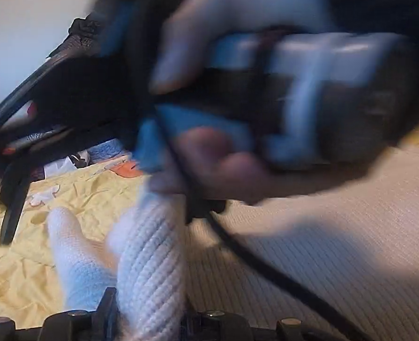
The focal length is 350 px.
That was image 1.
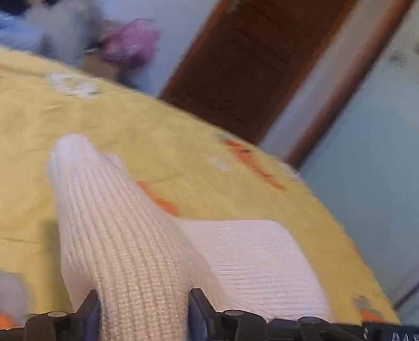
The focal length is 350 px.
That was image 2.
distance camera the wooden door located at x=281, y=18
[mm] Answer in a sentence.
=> The camera sees the wooden door located at x=281, y=18 at a depth of 2300 mm.
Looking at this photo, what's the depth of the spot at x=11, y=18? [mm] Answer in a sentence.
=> The distance between the camera and the spot at x=11, y=18 comes out to 649 mm.
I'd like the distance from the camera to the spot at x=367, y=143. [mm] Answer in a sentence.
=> The distance from the camera to the spot at x=367, y=143 is 1316 mm.
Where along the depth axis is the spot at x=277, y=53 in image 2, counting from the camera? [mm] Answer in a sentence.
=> The distance between the lens and the spot at x=277, y=53 in image 2 is 2442 mm.
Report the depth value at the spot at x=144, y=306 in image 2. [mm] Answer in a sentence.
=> Relative to the camera, the spot at x=144, y=306 in image 2 sits at a depth of 126 mm.
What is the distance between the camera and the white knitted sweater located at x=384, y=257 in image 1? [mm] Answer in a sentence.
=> The camera is separated from the white knitted sweater located at x=384, y=257 in image 1 by 192 mm.
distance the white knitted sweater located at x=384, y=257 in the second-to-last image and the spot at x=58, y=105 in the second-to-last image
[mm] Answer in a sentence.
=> The vector from the white knitted sweater located at x=384, y=257 in the second-to-last image to the spot at x=58, y=105 in the second-to-last image has a length of 198 mm.
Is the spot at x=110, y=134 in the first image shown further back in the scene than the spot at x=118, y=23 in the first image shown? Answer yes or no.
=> yes
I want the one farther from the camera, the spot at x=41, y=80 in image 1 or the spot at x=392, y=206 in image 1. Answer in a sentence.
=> Of the spot at x=41, y=80 in image 1 and the spot at x=392, y=206 in image 1, the one farther from the camera is the spot at x=392, y=206 in image 1.
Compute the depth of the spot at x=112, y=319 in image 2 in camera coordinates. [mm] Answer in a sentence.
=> The spot at x=112, y=319 in image 2 is at a depth of 120 mm.
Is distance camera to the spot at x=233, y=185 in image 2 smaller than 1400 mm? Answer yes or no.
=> yes
